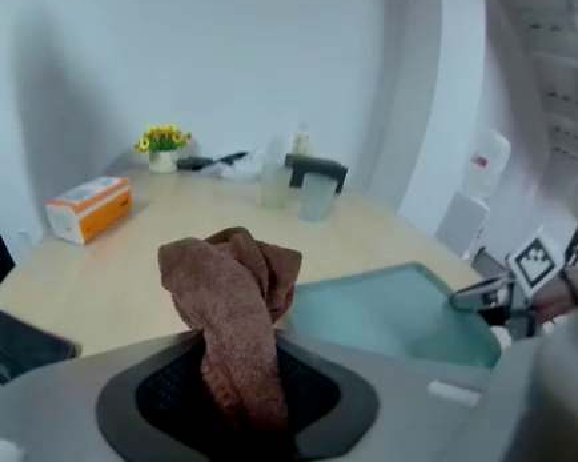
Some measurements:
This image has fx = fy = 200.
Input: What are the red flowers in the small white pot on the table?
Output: The flowers in the small white pot are yellow, not red.
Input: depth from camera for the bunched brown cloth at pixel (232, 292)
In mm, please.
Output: Estimated at 95 millimeters.
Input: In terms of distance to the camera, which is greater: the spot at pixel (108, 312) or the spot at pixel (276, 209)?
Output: It's the spot at pixel (276, 209).
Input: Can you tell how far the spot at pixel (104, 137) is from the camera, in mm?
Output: Its depth is about 565 millimeters.
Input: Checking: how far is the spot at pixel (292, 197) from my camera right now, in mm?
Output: It's roughly 627 millimeters from the lens.
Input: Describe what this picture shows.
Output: A bunched brown cloth is at a dark gripper in front of a light wooden table holding a green tray, an orange and white box, cups and a pot of yellow flowers, with another gripper bearing a square marker at the right.
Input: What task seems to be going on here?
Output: Moving a cloth, perhaps to the tray
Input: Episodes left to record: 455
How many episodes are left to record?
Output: 455 episodes
